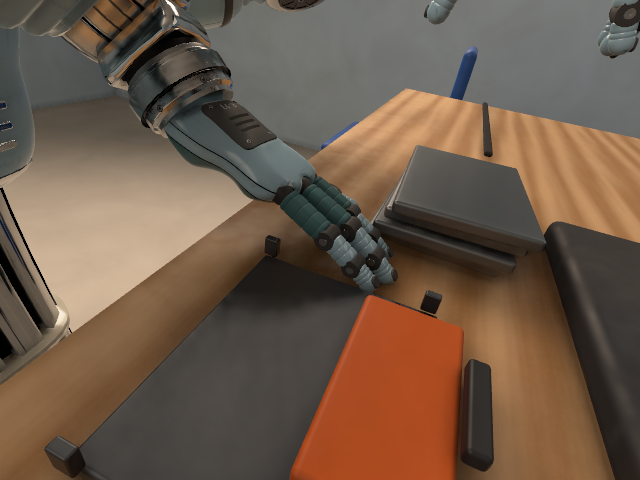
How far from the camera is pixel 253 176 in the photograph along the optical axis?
0.207 meters

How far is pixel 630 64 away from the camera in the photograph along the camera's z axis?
5.934 ft

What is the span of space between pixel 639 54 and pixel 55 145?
318.3 cm

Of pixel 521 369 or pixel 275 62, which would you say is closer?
pixel 521 369

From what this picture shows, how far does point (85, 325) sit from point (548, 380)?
0.762 ft

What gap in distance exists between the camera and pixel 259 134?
0.223 metres

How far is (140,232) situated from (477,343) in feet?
5.084

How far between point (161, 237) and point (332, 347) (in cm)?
147.8

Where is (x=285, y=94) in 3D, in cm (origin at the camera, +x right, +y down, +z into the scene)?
(-24.7, -104.0, 254.5)

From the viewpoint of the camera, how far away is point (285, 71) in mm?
2468

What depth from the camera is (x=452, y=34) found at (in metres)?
2.021

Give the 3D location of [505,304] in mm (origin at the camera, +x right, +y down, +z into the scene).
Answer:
(120, 42, 230)

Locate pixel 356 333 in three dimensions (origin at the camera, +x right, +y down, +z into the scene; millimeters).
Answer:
(16, 42, 159)

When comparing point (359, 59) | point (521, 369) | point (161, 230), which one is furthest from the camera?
point (359, 59)

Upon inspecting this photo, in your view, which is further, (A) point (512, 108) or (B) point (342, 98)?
(B) point (342, 98)

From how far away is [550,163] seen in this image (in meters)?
0.521

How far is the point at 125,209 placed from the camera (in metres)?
1.625

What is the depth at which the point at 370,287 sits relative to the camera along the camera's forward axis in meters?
0.212

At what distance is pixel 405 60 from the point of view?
2168 millimetres

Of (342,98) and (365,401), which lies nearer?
(365,401)

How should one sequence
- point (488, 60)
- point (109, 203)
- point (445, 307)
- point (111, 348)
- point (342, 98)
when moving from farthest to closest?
point (342, 98) → point (488, 60) → point (109, 203) → point (445, 307) → point (111, 348)

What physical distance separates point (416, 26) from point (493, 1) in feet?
1.321

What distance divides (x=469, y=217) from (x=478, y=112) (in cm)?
64.8
